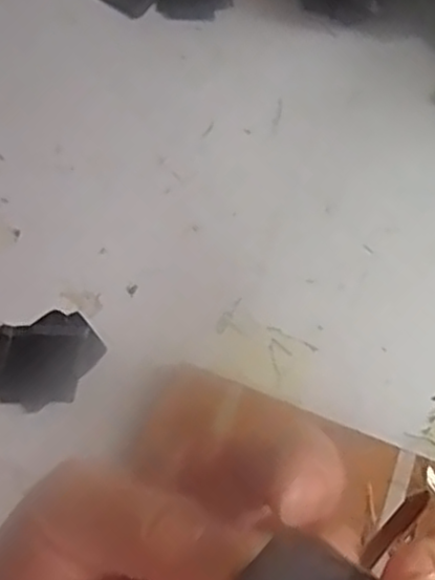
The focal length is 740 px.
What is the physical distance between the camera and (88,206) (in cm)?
50.3

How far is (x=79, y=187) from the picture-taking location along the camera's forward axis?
511 mm

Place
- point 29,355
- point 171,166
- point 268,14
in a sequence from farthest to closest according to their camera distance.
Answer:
1. point 268,14
2. point 171,166
3. point 29,355

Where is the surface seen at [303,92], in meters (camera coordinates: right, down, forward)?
(0.066, -0.151, 0.551)

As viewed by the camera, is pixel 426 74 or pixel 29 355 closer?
pixel 29 355

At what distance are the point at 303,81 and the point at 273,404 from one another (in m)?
0.263

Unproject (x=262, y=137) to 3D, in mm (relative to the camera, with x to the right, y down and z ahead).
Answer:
(33, -112, 534)

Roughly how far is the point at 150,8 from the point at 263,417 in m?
0.351

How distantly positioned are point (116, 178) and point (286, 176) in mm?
119

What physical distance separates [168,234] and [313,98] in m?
0.161

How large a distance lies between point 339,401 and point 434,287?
0.100 m

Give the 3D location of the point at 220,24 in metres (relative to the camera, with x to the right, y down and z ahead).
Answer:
(0.002, -0.216, 0.582)

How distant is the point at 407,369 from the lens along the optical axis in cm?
44.9

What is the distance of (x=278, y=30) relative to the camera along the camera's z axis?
0.580 m

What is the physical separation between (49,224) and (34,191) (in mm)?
31

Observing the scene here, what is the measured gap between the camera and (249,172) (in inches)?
20.36

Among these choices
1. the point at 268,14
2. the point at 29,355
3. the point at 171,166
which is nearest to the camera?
the point at 29,355

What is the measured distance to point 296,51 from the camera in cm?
57.1

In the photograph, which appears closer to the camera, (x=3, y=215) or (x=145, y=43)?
(x=3, y=215)

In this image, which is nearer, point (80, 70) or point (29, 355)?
point (29, 355)

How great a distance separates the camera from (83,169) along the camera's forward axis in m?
0.519

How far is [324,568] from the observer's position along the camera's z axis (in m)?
0.159

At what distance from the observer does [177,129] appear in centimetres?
53.4
